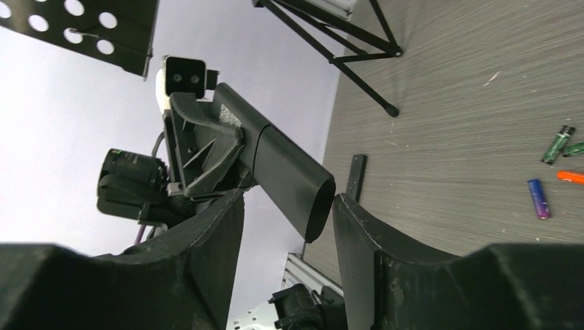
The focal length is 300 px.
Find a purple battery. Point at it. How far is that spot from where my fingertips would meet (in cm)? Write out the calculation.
Where the fingertips would meet: pixel (287, 199), depth: about 14.9 cm
Purple battery: pixel (540, 203), depth: about 31.2 cm
Ahead = object depth - fingertip depth = 31.2 - 14.9 = 16.3 cm
Right of the fingertips: about 26.4 cm
Down from the fingertips: about 2.3 cm
Straight-line distance = sqrt(ahead^2 + right^2 + down^2) = sqrt(16.3^2 + 26.4^2 + 2.3^2) = 31.1 cm
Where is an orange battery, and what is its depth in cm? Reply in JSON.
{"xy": [570, 178], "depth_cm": 29.2}
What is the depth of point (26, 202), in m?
0.602
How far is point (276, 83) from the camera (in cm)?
80.2
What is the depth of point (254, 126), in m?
0.190
